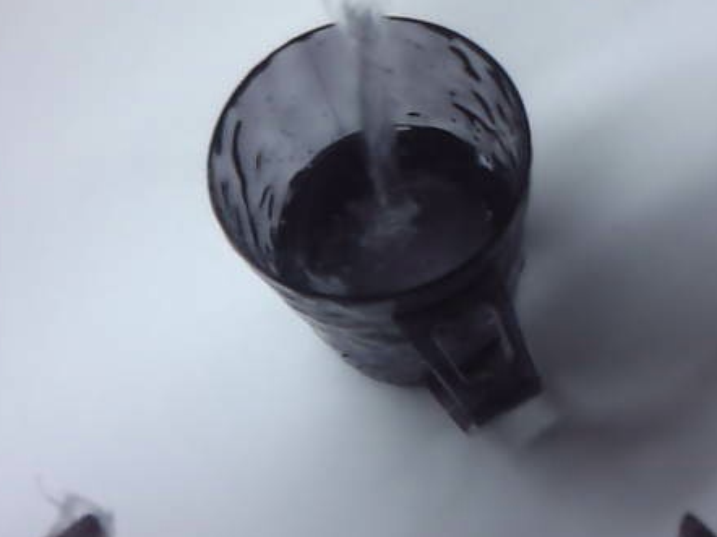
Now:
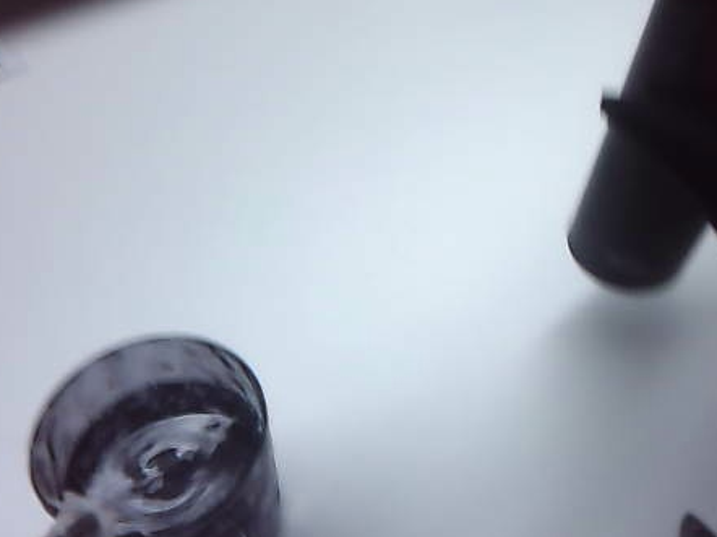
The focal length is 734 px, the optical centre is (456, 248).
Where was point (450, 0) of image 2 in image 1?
out of view
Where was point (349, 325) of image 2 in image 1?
[615, 51]
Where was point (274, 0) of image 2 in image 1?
out of view
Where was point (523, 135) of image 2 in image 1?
out of view
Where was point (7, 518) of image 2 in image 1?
[206, 251]
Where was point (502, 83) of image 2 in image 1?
out of view
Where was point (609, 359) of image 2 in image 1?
out of view
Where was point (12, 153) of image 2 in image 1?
out of view
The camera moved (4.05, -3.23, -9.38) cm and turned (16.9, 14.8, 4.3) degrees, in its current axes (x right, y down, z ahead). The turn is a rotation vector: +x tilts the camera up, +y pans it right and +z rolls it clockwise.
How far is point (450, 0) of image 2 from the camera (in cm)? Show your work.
In image 1: out of view, so can't triangulate
Estimated depth ≈ 61.9 cm
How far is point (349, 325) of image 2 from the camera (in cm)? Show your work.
In image 1: (615, 51)
Lens distortion: small
With the camera's turn undone = (615, 51) rotated by (-16.9, -14.8, -4.3) degrees = (413, 271)
Disparity in x = 413 − 349 = 64 px
Pixels from centre = 413 − 456 = -43 px
Depth = (focal length × move right − pixels from centre × move ahead) / disparity = (734 × 4.05 − (-43) × (-9.38)) / 64 = (2972.7 − 403.34) / 64 = 2569.36 / 64 = 40.1 cm
